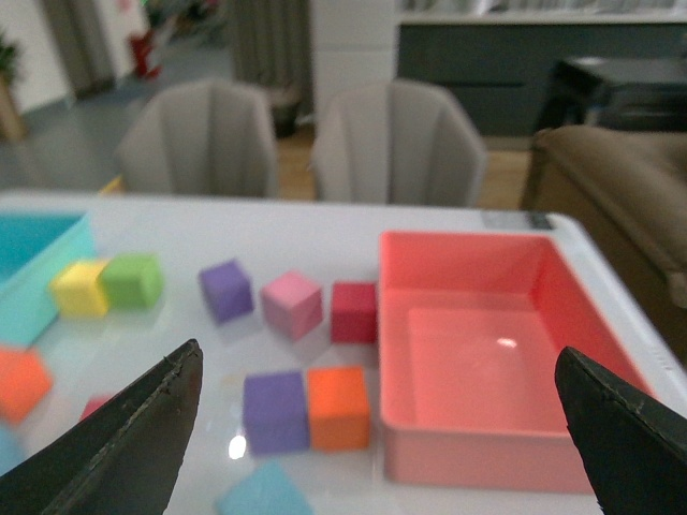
<question>To grab the blue block @ (x=265, y=493), should the operator jog the gripper to the right or left, as seen in the camera image?</question>
<answer>Left</answer>
<question>Scrolling through this picture from its lower end, which of the orange cube @ (x=337, y=394) or the blue block @ (x=265, y=493) do you come across first?</question>
<answer>The blue block</answer>
<question>From the camera's perspective, if the gripper moves sideways to knock the blue block @ (x=265, y=493) aside, is the gripper side closest to the blue block @ (x=265, y=493) its right or left?</question>
<answer>Left</answer>
<question>In a NumPy image array indexed as img[row, col] with row 0 at the top, is the row index of the blue block @ (x=265, y=493) larger than that of the orange cube @ (x=337, y=394)?</question>
<answer>Yes</answer>
